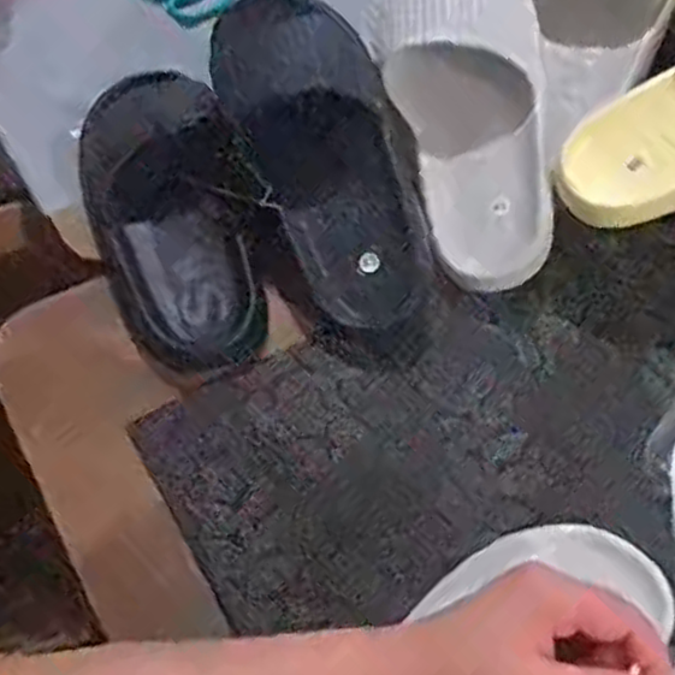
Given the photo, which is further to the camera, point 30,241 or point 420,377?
point 30,241

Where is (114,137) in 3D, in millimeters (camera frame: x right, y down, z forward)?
(-166, -149, 658)

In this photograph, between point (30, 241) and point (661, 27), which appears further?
point (30, 241)

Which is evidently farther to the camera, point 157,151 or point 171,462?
point 157,151

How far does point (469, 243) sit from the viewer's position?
607 millimetres

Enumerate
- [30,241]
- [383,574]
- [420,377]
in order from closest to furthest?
[383,574], [420,377], [30,241]

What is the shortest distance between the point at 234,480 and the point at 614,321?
27.5 centimetres

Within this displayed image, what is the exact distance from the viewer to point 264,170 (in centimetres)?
60.4

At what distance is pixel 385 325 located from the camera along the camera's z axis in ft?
1.956

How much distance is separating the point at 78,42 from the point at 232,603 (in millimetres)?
550

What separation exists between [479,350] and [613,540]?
15.3 cm

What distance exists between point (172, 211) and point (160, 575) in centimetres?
24.7

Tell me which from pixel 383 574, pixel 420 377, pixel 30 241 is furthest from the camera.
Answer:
pixel 30 241

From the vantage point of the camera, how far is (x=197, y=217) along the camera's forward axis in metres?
0.611

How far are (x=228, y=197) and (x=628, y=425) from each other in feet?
1.015

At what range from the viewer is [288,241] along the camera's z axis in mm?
600

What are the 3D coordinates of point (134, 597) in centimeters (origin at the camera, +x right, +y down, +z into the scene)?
(-12.5, 16.0, 54.0)

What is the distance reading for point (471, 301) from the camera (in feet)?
1.978

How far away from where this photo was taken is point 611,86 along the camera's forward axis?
2.094ft

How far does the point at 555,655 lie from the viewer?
0.397 meters

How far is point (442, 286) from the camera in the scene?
603mm

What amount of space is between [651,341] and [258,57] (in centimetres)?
33.2

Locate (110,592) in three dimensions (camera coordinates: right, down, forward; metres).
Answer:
(-0.138, 0.155, 0.533)
